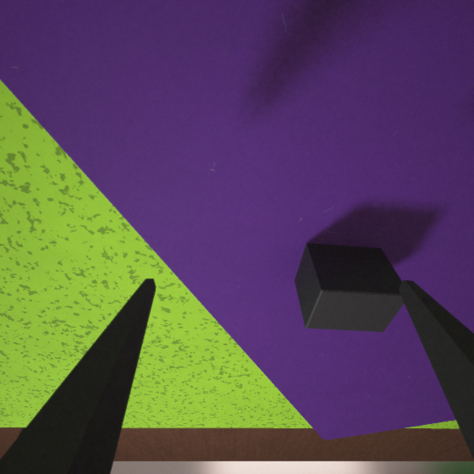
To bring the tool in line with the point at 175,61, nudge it left.
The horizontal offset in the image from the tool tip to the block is 47 millimeters right.
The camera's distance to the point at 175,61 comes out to 127 millimeters.
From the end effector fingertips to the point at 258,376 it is 244 millimeters.
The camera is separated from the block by 162 millimeters.
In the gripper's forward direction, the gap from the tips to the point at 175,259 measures 67 millimeters.
